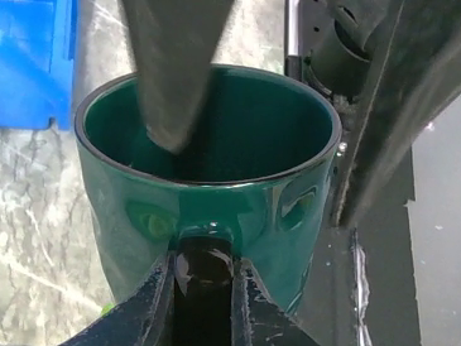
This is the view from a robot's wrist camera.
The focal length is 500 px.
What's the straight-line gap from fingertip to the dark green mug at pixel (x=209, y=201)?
23 mm
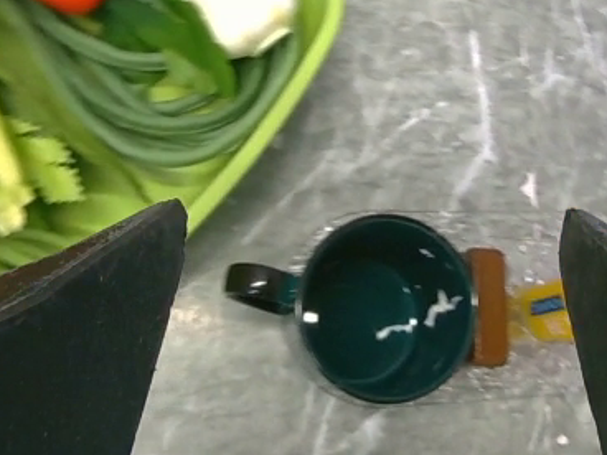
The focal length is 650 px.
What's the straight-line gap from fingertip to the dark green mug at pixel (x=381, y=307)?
245 mm
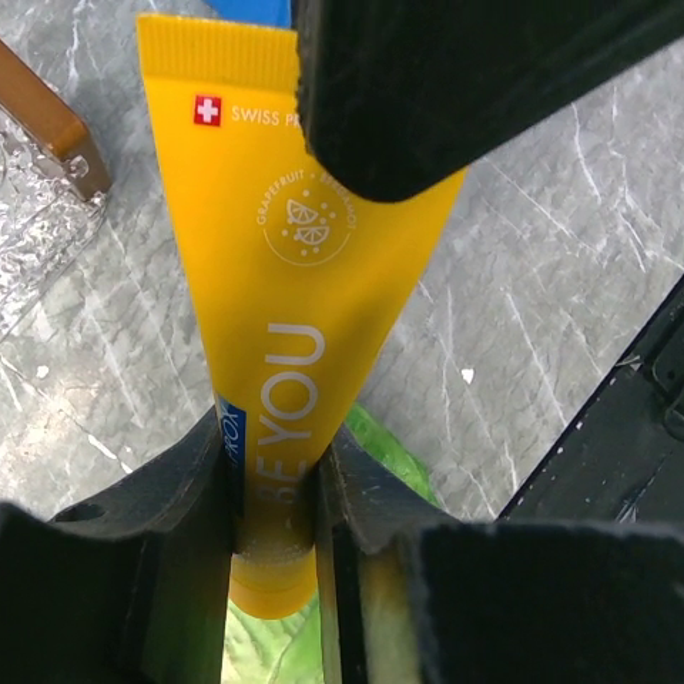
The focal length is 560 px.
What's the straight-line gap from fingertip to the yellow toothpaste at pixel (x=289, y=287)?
71 mm
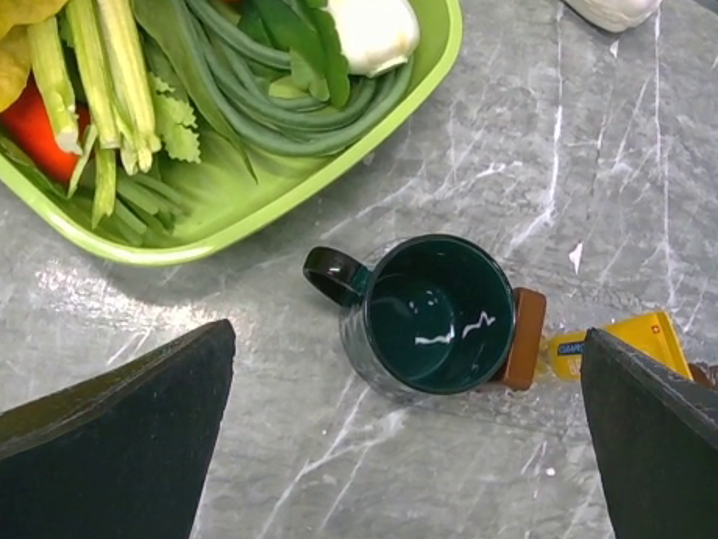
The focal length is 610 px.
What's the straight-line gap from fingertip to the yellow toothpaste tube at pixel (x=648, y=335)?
190 mm
